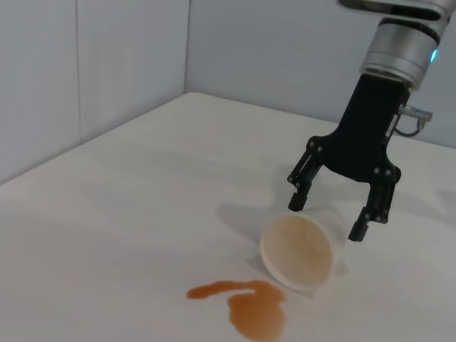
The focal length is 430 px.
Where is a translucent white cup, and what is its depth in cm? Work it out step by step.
Location: (301, 244)
Edge pixels: (278, 216), (333, 272)
Apparent size = √((333 − 278)² + (272 − 216)²) = 78 px
Real size ≈ 7.3 cm
Distance from the camera = focal length × real size ÷ apparent size = 430 × 7.3 ÷ 78 = 40.2 cm
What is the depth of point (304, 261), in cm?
41.6
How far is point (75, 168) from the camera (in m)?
0.56
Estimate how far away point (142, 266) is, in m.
0.41
